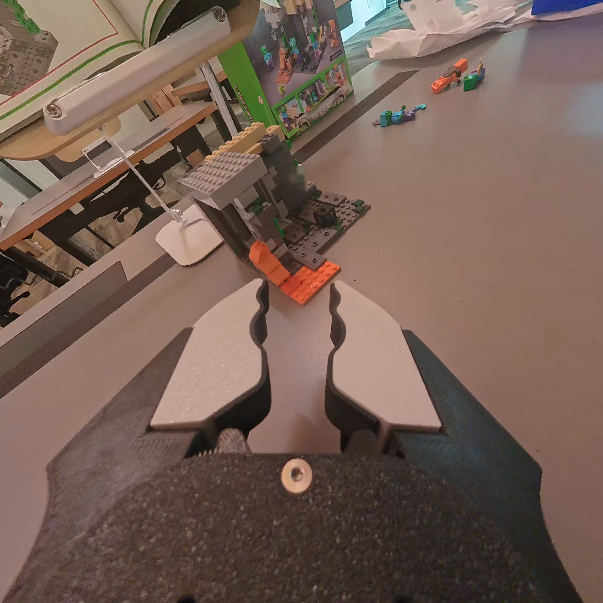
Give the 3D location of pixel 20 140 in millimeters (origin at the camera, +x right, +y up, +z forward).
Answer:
(-260, 150, 235)

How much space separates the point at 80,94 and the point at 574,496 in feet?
1.407

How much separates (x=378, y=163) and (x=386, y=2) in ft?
22.444

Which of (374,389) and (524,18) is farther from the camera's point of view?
(524,18)

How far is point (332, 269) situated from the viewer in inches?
8.73

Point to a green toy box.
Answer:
[293, 72]

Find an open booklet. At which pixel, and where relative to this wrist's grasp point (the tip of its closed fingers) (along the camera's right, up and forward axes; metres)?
[65,42], offset (-0.207, 0.219, 0.080)

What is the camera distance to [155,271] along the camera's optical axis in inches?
13.64

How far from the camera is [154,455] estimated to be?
0.055m

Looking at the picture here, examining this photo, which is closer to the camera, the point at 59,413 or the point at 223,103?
the point at 59,413

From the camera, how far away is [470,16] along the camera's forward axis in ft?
1.595

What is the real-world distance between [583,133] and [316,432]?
1.074ft

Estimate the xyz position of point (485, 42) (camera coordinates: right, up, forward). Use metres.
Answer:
(0.301, 0.424, 0.414)

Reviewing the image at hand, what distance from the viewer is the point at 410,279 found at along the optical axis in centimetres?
19.2

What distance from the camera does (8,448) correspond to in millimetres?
238

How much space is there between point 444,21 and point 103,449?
2.428 feet

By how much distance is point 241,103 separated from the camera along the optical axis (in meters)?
0.464

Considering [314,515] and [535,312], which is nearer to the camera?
[314,515]

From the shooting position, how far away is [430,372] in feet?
0.252

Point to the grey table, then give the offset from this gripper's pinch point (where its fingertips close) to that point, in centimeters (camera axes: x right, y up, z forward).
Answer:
(457, 293), offset (10.7, -0.4, 2.8)

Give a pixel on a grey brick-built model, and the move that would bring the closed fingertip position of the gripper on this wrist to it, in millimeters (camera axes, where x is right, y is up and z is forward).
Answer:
(261, 202), offset (-29, 66, 49)

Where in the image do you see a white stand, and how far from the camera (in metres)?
(186, 238), 0.366 metres

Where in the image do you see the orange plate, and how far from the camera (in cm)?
[310,280], 22.2 cm
